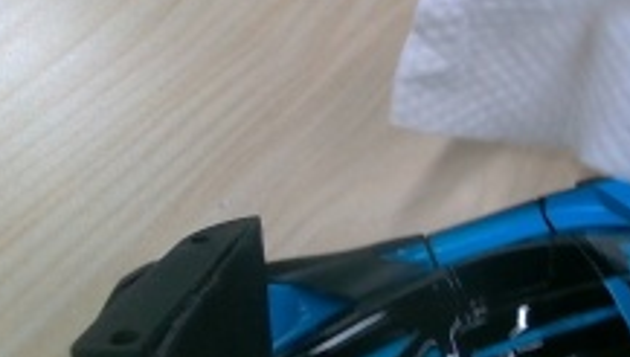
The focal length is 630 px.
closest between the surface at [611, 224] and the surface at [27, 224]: surface at [611, 224]
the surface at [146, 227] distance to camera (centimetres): 16
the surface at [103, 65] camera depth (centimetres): 19
